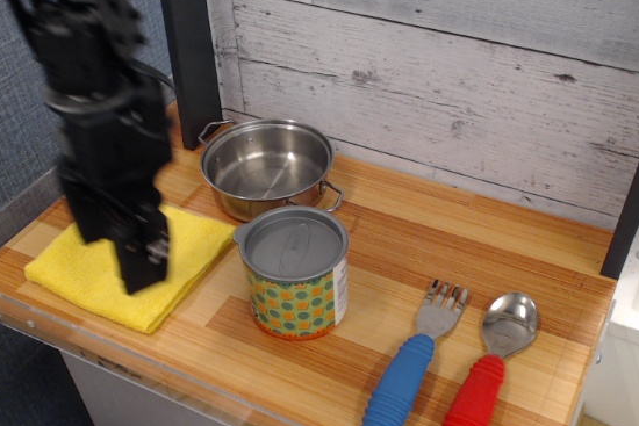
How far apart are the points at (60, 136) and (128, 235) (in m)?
0.083
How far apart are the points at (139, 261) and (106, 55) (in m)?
0.109
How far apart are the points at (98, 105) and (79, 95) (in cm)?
1.1
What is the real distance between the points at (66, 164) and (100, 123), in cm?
6.7
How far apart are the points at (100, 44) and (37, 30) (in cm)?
2.7
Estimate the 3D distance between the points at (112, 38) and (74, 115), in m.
0.044
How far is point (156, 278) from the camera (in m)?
0.396
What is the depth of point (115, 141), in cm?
35.4
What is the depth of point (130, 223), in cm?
35.7
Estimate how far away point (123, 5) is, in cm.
32.6
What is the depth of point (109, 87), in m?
0.338
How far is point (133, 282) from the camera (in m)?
0.381
